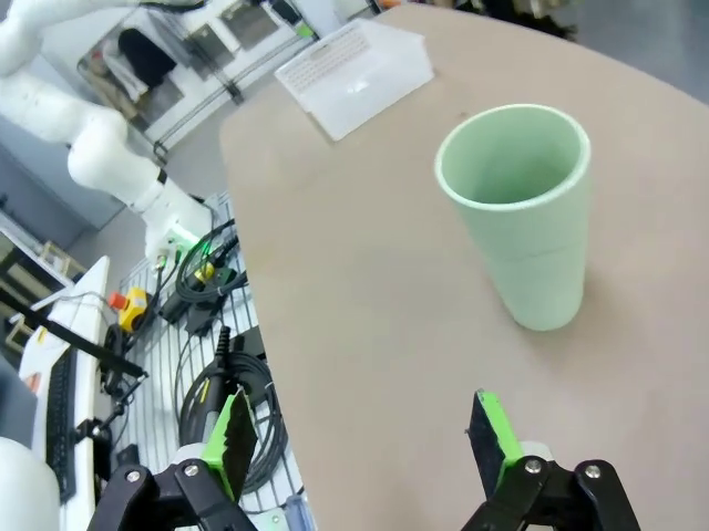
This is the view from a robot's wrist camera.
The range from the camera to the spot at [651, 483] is 195 millimeters.
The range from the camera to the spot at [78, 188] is 3230 millimeters.
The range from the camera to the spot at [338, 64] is 756 millimeters.
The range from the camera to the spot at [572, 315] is 287 millimeters.
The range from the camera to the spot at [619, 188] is 326 millimeters.
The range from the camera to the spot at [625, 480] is 207 millimeters.
